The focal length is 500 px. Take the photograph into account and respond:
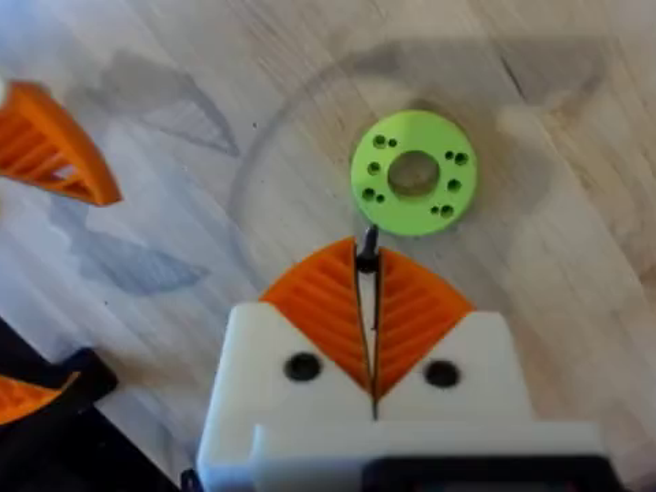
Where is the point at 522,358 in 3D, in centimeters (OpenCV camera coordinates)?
(16.2, 9.4, 40.6)

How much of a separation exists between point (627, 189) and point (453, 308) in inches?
10.48

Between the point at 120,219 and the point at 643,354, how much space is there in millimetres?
433

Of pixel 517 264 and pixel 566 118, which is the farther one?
pixel 517 264

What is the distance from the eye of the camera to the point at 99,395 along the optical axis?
17.75 inches

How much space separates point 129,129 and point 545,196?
0.31 metres

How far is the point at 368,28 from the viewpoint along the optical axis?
33.1 cm

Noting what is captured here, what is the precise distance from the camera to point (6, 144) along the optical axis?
0.697ft

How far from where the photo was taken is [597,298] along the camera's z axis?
38.0 cm

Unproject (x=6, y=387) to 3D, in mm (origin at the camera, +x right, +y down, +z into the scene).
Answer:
(-150, 66, 245)

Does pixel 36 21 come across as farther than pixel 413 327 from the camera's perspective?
Yes

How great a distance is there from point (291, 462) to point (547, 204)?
313 millimetres

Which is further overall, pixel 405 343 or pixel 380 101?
pixel 380 101

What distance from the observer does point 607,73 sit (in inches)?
12.69

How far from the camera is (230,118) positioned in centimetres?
36.4

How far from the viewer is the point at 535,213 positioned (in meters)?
0.36

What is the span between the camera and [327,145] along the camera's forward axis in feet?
1.19
